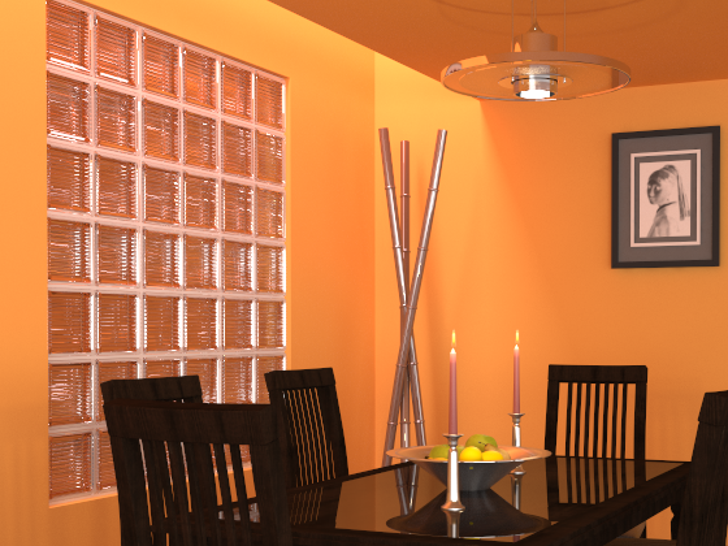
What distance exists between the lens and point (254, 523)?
1911mm

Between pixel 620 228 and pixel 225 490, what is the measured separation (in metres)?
2.57

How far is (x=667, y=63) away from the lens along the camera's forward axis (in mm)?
3513

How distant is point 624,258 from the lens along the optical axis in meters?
3.83

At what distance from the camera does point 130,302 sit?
3.11m

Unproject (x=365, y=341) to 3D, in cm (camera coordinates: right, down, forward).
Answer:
(1, 25, 422)

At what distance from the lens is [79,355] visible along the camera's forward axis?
2.93m

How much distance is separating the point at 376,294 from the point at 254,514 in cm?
232

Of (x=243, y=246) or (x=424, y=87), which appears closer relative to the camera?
(x=243, y=246)

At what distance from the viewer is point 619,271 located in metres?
3.86

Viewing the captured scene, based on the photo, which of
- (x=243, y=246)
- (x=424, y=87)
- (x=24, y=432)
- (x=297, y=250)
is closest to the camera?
(x=24, y=432)

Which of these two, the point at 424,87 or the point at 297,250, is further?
the point at 424,87

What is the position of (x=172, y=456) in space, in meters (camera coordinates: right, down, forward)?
(-0.26, 0.25, 1.58)

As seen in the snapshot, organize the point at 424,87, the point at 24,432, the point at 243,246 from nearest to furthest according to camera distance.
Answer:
1. the point at 24,432
2. the point at 243,246
3. the point at 424,87

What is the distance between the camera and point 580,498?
2.15m

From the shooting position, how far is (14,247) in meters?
2.74

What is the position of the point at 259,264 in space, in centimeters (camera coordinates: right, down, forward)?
(-33, -2, 365)

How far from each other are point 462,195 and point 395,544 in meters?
2.52

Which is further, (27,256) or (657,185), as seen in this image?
(657,185)

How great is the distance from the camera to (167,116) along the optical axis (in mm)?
3274

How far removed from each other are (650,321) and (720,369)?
0.28m

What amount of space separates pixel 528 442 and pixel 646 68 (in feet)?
4.36

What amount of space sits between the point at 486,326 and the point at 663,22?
4.51 feet
